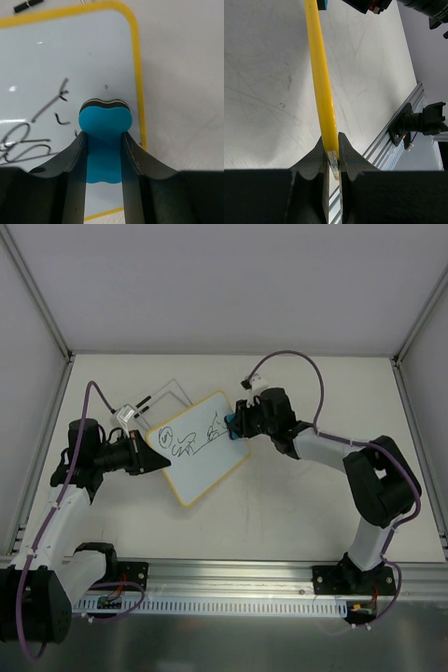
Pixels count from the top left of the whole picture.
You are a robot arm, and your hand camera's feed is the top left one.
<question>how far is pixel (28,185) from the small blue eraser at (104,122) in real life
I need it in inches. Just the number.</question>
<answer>3.9</answer>
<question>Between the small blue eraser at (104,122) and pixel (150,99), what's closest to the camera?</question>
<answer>small blue eraser at (104,122)</answer>
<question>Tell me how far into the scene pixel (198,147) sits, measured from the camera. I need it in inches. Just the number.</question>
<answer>8.6</answer>
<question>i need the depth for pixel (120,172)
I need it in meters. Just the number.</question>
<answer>0.155</answer>
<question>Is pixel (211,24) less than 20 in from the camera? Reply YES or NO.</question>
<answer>YES</answer>
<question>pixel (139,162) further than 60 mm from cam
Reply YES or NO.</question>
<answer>YES</answer>
